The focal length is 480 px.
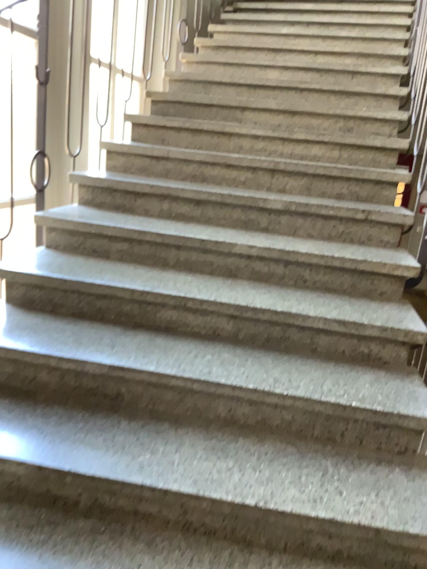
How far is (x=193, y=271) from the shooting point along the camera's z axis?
6.65ft

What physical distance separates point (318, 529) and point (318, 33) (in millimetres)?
3888

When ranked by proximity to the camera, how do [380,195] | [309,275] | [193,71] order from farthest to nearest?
[193,71] → [380,195] → [309,275]

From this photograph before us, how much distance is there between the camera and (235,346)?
176 centimetres

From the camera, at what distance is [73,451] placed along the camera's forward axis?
1.34 meters

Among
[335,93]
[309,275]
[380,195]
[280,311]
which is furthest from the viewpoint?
[335,93]

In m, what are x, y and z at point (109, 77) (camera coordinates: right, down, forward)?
(-0.59, -1.15, 2.74)

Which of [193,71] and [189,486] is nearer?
[189,486]

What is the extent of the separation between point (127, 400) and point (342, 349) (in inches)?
30.2

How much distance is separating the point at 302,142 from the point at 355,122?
0.43m

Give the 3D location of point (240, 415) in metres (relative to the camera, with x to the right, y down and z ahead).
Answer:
(0.09, 0.43, 1.50)

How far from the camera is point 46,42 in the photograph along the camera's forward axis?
2.08 metres

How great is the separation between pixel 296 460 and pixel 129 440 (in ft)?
1.61

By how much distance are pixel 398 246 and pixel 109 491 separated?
1.56 meters

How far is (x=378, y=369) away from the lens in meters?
1.66

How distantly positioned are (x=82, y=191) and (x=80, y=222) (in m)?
0.35

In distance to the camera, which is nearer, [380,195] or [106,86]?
[380,195]

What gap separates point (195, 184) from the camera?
2469 mm

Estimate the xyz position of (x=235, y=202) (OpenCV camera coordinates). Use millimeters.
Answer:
(109, -358, 2256)

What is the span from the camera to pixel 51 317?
6.01ft

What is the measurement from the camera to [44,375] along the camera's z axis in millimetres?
1568

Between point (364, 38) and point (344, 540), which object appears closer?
point (344, 540)

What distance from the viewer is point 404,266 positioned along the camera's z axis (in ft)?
6.29
